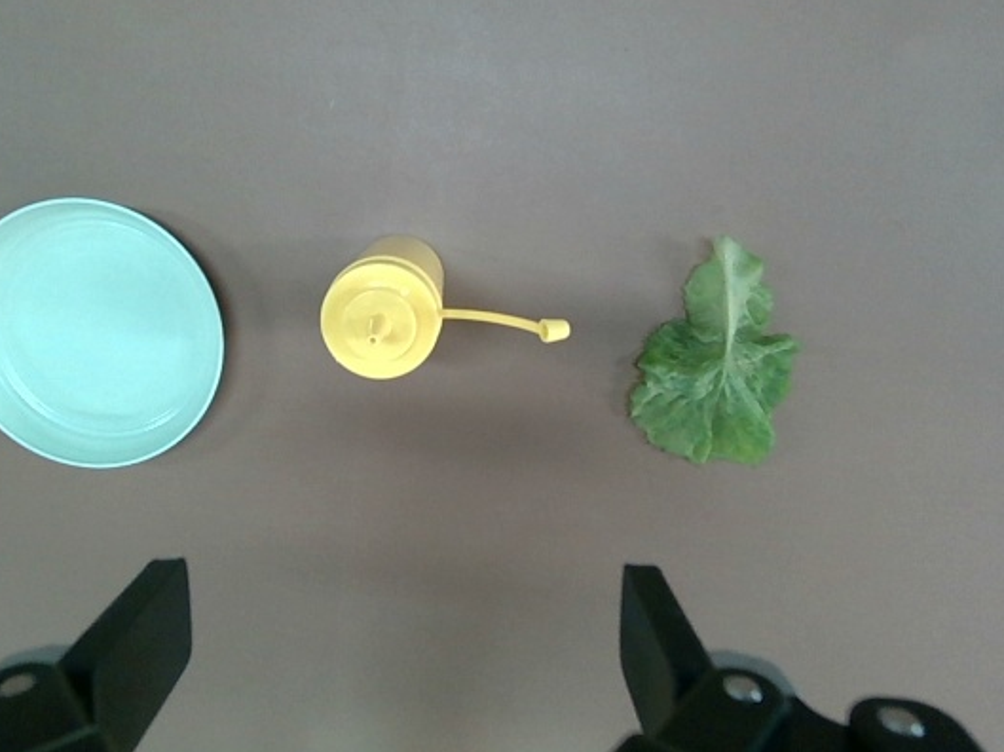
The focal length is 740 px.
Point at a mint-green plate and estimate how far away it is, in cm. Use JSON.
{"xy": [86, 331], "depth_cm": 54.4}
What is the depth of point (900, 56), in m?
0.506
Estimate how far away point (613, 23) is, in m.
0.505
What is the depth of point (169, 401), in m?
0.550
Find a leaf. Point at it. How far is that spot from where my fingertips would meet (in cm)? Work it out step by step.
Where the fingertips would meet: pixel (413, 582), depth ≈ 16.4 cm
Leaf: pixel (714, 357), depth ≈ 52.9 cm
Forward = object depth - fingertip depth = 52.9 - 16.4 = 36.5 cm
Right of the fingertips ≈ 19.3 cm
Down from the fingertips ≈ -2.9 cm
Straight-line distance = √(forward² + right² + down²) = √(36.5² + 19.3² + (-2.9)²) = 41.4 cm
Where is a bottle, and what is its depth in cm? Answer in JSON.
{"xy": [386, 306], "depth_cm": 37.2}
